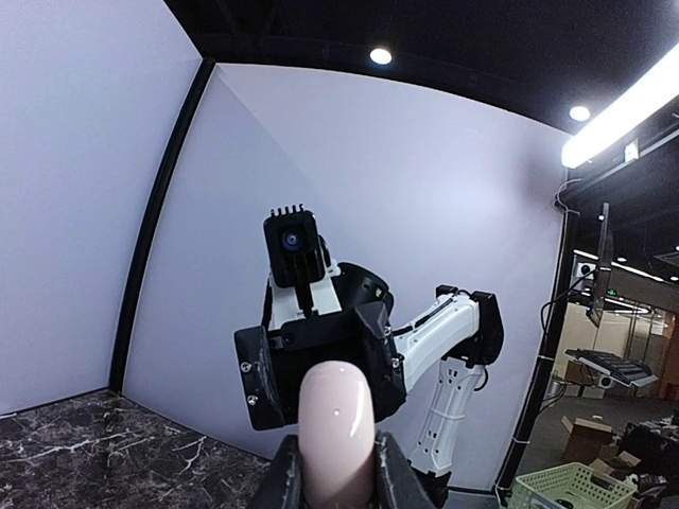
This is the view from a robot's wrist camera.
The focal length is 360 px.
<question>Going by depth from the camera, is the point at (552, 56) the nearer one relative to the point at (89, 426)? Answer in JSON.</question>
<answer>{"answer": false}</answer>
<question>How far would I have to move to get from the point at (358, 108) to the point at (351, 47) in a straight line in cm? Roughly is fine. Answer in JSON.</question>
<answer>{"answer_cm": 219}</answer>
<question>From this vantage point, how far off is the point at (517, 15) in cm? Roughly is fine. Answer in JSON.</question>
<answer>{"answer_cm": 189}</answer>
